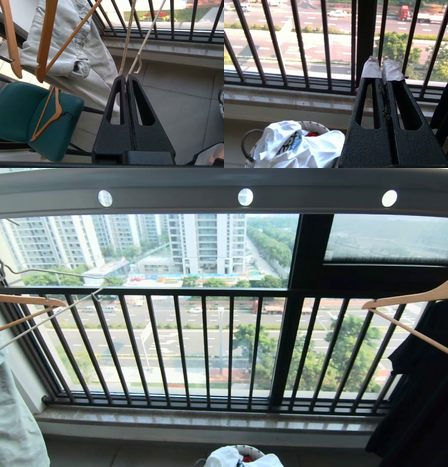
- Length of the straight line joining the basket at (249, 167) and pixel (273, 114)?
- 420 millimetres
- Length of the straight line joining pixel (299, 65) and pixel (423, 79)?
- 665 millimetres
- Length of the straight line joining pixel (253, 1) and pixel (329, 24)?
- 333 millimetres
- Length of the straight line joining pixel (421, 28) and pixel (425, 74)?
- 271 millimetres
